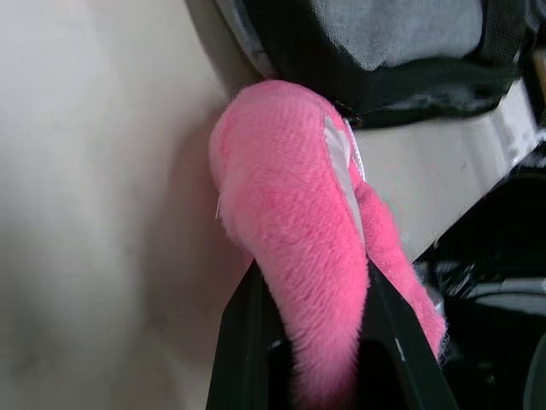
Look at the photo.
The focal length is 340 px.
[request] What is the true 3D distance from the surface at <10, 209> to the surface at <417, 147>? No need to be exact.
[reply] approximately 19 cm
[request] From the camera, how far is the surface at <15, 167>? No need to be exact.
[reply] approximately 8 cm
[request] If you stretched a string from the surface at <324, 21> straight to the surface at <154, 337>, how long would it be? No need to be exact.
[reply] approximately 10 cm
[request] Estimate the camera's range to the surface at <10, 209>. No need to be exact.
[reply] approximately 8 cm
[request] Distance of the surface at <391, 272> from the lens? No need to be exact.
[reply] approximately 10 cm
